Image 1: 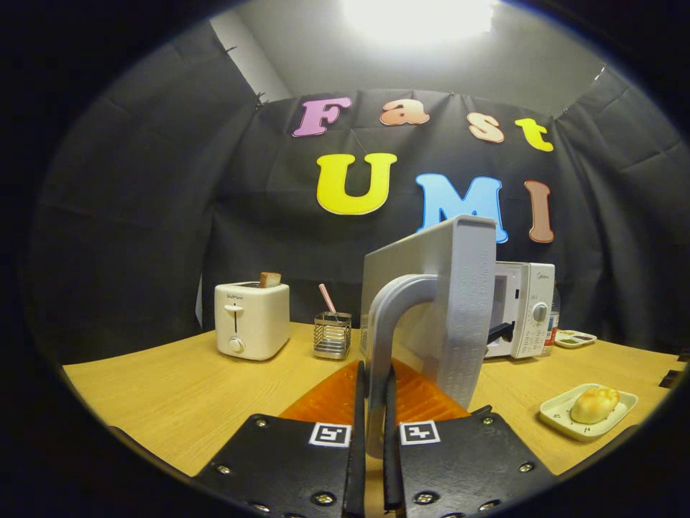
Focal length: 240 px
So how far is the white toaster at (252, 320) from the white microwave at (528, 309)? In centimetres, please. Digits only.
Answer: 54.7
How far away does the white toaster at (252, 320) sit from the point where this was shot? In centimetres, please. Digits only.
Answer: 40.9
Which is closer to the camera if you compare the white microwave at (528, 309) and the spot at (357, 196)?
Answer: white microwave at (528, 309)
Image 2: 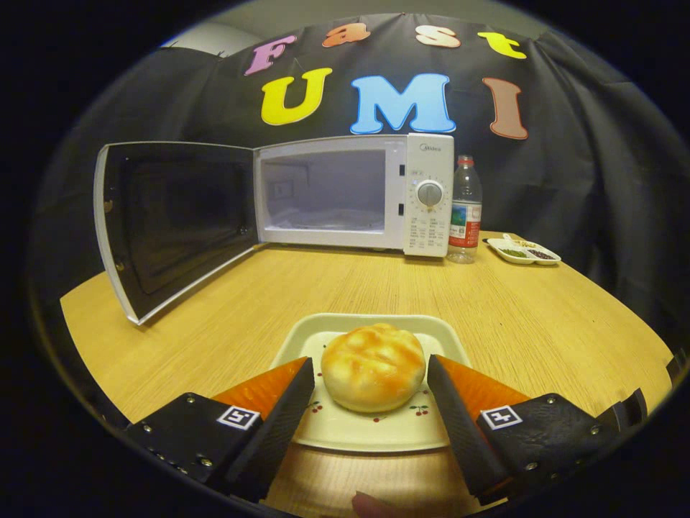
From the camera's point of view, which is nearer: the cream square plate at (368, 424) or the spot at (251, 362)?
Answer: cream square plate at (368, 424)
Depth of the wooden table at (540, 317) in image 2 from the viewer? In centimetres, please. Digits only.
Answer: 20.4
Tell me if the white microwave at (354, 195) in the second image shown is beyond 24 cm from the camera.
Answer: yep
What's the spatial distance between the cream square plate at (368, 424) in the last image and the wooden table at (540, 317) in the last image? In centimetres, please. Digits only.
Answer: 24.6
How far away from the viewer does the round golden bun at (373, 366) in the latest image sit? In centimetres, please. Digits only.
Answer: 11.9
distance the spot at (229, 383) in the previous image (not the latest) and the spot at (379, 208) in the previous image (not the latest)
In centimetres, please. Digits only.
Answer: 73.6
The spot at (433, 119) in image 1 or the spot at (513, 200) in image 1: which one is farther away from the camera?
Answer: spot at (433, 119) in image 1
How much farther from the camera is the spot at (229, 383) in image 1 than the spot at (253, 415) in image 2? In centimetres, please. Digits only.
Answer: 23.3
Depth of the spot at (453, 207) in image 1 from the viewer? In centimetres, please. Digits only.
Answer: 74.7
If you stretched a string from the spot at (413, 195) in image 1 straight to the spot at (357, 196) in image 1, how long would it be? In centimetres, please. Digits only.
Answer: 19.8
